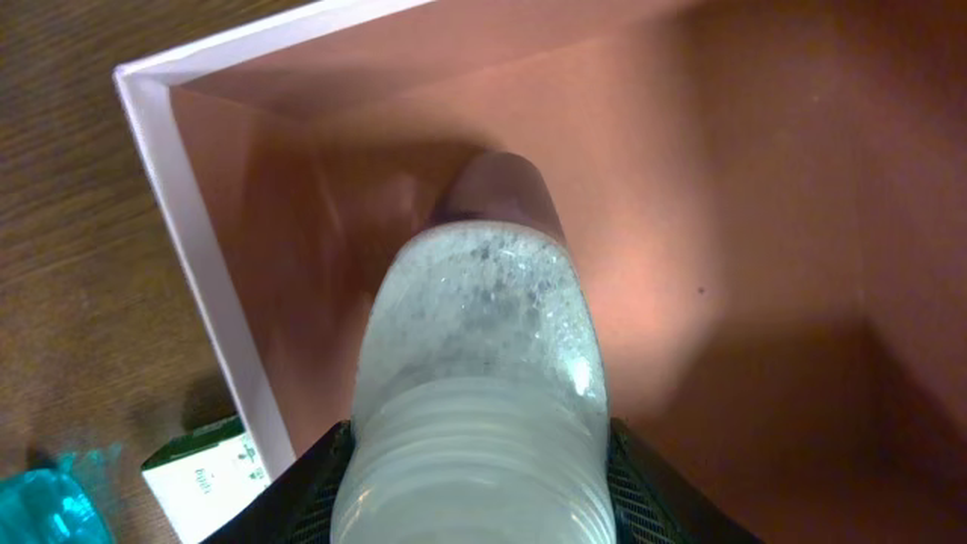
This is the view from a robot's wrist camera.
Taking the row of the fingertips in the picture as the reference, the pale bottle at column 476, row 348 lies above it.
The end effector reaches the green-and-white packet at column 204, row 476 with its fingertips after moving 10.8 cm to the left, 8.1 cm down and 6.3 cm forward.
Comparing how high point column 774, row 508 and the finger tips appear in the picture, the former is lower.
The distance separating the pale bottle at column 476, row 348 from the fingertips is 2.5 cm.
